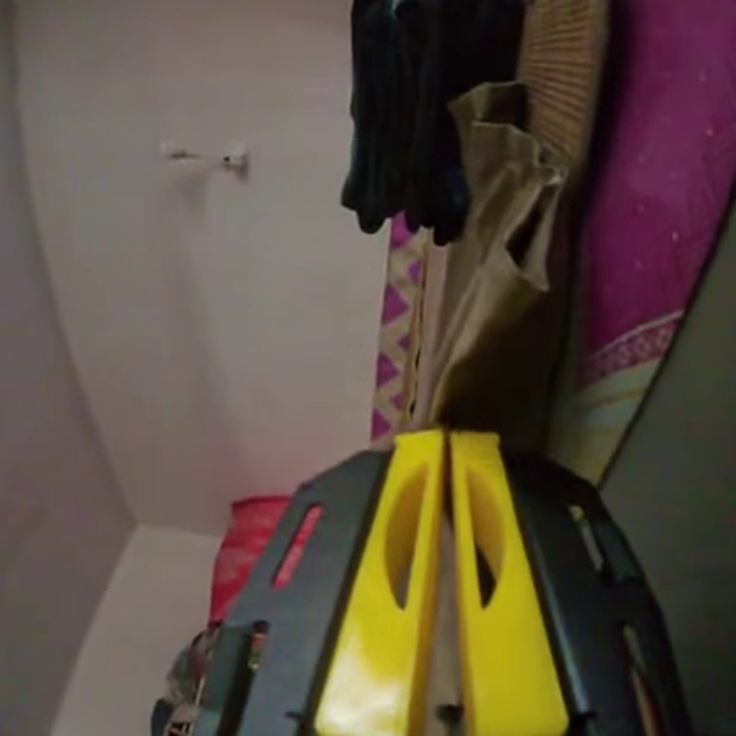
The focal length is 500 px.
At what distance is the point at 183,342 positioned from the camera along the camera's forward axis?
2751 mm

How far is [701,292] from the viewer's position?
0.778 feet

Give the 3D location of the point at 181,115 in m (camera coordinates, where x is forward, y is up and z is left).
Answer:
(2.027, 1.100, 0.834)

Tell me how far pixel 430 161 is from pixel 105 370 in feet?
9.63

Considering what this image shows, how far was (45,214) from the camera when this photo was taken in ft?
7.71

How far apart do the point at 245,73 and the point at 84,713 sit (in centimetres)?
379.5

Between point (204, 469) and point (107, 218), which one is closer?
point (107, 218)

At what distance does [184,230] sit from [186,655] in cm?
266.5

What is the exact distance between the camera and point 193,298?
257.5 centimetres

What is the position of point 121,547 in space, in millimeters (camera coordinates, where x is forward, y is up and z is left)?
(3607, -1336, 1991)

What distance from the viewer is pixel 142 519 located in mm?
3836

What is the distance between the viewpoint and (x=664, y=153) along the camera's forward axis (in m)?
0.26

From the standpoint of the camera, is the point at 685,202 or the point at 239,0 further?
the point at 239,0

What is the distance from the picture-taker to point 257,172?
2.15m

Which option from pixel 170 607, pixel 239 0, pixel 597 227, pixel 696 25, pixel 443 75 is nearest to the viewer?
pixel 696 25

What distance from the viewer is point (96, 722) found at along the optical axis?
2594 mm

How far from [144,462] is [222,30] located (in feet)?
9.00

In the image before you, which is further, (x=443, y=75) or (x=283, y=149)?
(x=283, y=149)

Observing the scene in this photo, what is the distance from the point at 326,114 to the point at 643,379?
6.562 ft

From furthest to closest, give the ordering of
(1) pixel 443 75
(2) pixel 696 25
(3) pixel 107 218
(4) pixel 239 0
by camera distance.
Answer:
1. (3) pixel 107 218
2. (4) pixel 239 0
3. (1) pixel 443 75
4. (2) pixel 696 25

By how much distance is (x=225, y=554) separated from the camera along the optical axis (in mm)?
3226

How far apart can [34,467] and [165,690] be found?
5.448ft

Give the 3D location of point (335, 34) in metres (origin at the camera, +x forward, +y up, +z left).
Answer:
(1.761, 1.295, 0.167)
